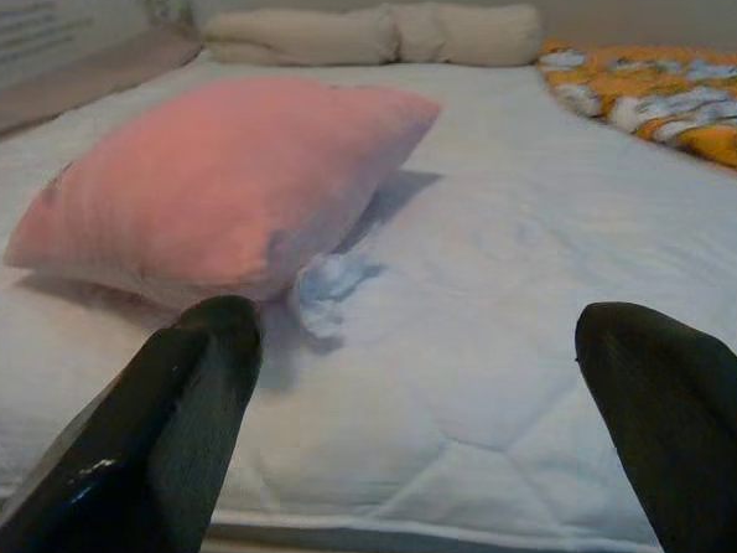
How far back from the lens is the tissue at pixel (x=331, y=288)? 41.5 cm
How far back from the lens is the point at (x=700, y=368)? 6.8 cm
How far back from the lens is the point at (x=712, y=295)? 42.8 cm
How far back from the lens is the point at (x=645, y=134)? 76.0 cm
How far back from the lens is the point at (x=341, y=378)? 36.5 cm
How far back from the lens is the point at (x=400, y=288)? 44.0 cm
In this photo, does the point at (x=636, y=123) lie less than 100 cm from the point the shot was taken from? Yep
